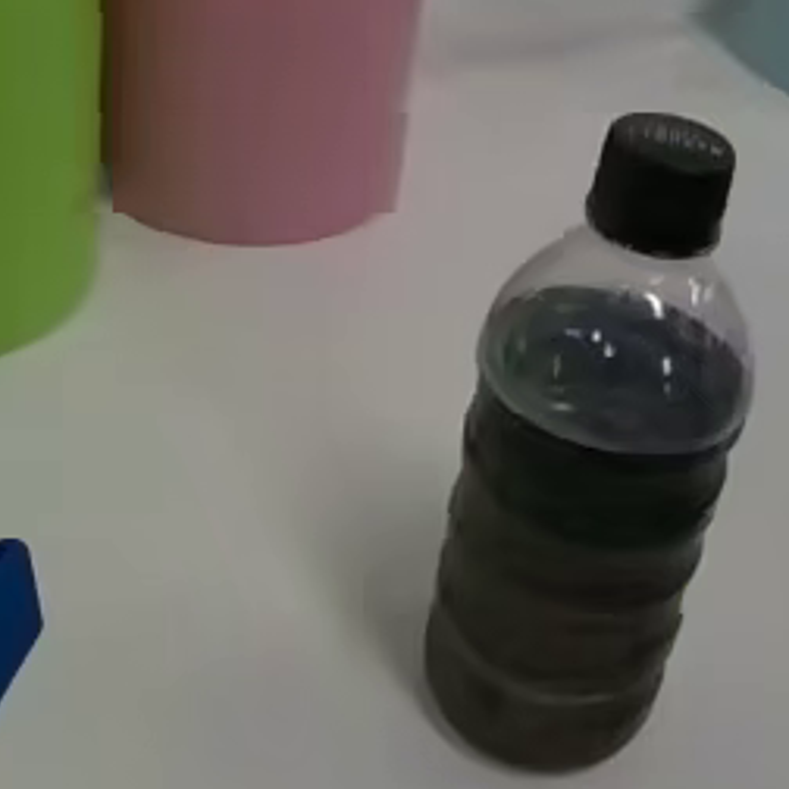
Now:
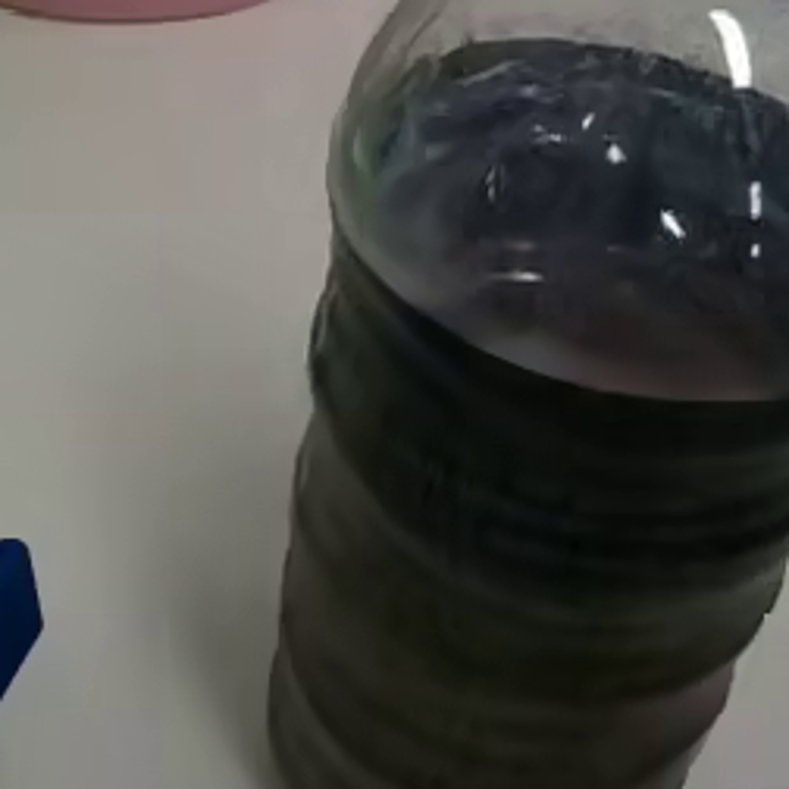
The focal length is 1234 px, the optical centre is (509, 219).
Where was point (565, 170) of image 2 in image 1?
[586, 357]
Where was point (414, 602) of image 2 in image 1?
[522, 559]
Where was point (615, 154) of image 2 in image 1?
[607, 350]
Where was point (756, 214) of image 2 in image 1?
[666, 372]
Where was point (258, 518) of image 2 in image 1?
[403, 561]
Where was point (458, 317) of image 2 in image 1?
[544, 419]
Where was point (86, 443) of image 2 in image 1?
[294, 520]
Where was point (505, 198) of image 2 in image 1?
[563, 369]
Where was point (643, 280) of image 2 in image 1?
[620, 401]
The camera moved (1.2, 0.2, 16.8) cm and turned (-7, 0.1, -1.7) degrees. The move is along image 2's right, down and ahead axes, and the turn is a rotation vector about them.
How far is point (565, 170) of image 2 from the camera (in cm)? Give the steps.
Same point in image 1: (586, 357)
Lens distortion: small
With the camera's turn undone = (586, 357) rotated by (7, -0.1, 1.7) degrees = (581, 208)
Parallax in y = 208 - 170 = 38 px
Pixels from centre = 208 - 219 = -11 px
Depth = (focal length * move down - pixels from centre * move ahead) / parallax = (1234 * 0.2 - (-11) * 16.8) / 38 = (246.8 - (-184.8)) / 38 = 431.6 / 38 = 11.4 cm
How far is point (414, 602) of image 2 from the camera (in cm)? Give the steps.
Same point in image 1: (522, 559)
Lens distortion: small
With the camera's turn undone = (522, 559) rotated by (7, -0.1, 1.7) degrees = (512, 402)
Parallax in y = 402 - 602 = -200 px
Pixels from centre = 402 - 219 = 183 px
Depth = (focal length * move down - pixels from centre * move ahead) / parallax = (1234 * 0.2 - 183 * 16.8) / (-200) = (246.8 - 3074.4) / (-200) = -2827.6 / (-200) = 14.1 cm
